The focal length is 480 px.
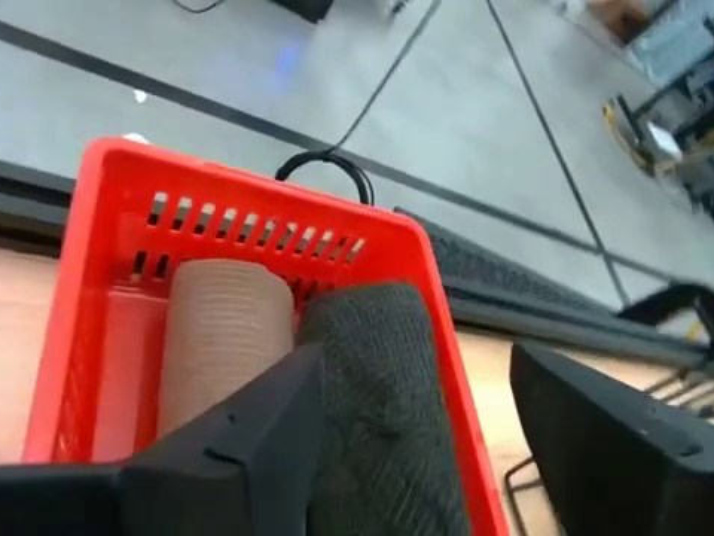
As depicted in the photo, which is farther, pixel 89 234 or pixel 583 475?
pixel 89 234

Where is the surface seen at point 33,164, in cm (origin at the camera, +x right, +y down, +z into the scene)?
(-69.4, -22.2, 105.3)

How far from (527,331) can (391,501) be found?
0.522ft

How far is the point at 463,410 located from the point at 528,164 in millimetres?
2462

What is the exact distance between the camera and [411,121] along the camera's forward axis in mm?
1993

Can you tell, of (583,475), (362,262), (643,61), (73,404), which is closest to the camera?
(583,475)

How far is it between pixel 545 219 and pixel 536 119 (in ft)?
2.997

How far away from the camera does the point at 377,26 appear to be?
2.302 metres

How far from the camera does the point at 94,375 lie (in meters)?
0.137

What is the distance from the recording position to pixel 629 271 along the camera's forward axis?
2.370m

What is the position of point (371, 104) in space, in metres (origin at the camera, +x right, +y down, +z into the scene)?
(0.058, -0.642, 1.903)

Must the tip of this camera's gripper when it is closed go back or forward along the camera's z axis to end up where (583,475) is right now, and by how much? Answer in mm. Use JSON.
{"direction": "back", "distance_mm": 34}

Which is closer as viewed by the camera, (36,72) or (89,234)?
(89,234)

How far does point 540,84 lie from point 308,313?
3.468 metres

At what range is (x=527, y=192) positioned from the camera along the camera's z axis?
221.8cm

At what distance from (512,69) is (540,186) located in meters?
1.115

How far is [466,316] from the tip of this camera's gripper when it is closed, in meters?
0.131

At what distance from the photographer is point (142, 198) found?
139mm

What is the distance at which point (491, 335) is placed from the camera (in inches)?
9.98

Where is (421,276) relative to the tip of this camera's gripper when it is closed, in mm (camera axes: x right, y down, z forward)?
(9, -17, 59)

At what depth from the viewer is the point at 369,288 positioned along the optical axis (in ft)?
0.507

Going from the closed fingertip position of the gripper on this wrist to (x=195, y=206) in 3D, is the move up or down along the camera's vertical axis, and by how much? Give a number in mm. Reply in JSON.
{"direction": "up", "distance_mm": 39}

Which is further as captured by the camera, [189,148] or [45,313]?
[189,148]

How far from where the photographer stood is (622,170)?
313.2cm

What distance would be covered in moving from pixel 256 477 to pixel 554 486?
55 millimetres

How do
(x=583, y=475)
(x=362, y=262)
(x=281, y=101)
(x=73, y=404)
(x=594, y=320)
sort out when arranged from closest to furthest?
(x=583, y=475) → (x=73, y=404) → (x=362, y=262) → (x=594, y=320) → (x=281, y=101)

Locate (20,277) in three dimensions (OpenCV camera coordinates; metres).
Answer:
(-0.102, 0.003, 0.148)
